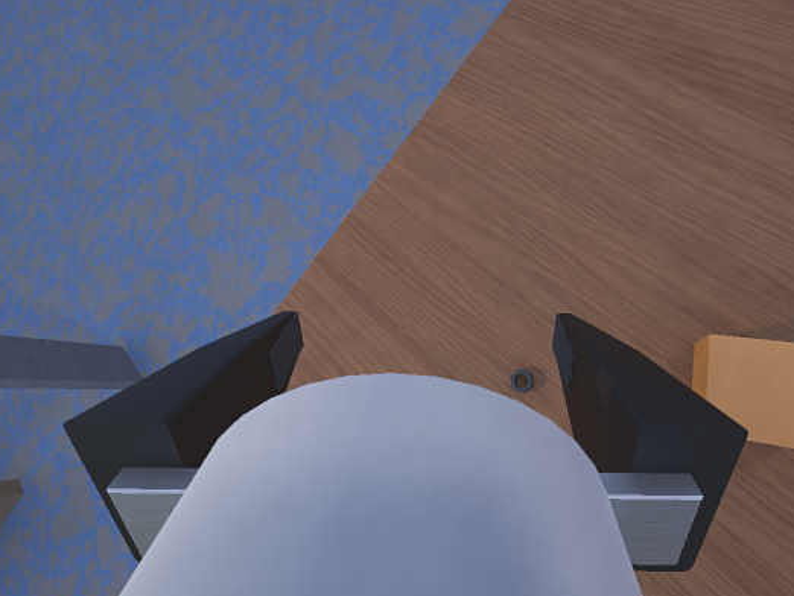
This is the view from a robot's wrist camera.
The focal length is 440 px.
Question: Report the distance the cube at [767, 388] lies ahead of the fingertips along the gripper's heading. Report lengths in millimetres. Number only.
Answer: 25

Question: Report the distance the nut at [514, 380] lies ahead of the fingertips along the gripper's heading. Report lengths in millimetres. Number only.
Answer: 88

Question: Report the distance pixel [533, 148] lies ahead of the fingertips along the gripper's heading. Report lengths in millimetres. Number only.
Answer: 192

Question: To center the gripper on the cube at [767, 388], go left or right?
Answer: right

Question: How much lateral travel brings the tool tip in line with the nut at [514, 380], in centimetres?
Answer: right 4.7

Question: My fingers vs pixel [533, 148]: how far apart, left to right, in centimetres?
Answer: right 6.4

